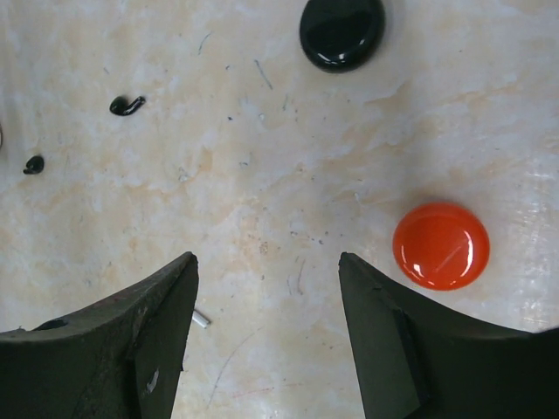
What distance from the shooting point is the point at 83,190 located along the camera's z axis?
32.6 centimetres

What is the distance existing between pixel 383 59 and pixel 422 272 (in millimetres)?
123

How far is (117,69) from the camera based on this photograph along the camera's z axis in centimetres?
28.5

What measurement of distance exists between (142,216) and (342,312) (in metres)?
0.19

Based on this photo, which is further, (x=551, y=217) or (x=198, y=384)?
(x=198, y=384)

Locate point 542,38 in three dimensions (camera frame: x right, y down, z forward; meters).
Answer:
(0.129, -0.085, 0.166)

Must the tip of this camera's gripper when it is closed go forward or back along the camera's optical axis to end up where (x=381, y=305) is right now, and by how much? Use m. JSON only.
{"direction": "back", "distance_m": 0.056}

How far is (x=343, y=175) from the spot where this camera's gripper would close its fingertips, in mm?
93

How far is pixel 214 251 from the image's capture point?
27.1cm

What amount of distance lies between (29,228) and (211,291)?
24.7 cm

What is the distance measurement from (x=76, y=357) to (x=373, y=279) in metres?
0.08

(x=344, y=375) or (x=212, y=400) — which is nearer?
(x=344, y=375)

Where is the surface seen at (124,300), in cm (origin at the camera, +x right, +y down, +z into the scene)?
(-4.1, 2.4, 9.0)

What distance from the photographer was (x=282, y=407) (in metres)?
0.27

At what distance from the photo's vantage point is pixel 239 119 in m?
0.24

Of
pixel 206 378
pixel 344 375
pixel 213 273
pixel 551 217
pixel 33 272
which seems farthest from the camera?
pixel 33 272

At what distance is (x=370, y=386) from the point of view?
0.10 meters

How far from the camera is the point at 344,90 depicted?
0.21m

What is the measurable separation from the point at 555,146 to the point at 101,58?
33.0cm

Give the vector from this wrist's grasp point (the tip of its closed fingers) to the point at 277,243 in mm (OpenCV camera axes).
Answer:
(2, 2, 96)

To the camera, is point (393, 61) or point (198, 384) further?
point (198, 384)

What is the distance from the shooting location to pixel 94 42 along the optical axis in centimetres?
29.2

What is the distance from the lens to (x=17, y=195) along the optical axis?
0.38m

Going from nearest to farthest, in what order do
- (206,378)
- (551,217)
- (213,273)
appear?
(551,217)
(213,273)
(206,378)

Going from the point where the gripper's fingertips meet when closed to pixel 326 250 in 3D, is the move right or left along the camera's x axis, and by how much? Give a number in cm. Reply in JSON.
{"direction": "right", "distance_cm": 3.5}

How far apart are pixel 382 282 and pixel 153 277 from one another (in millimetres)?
74

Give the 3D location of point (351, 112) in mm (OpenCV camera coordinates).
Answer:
(44, -61, 210)
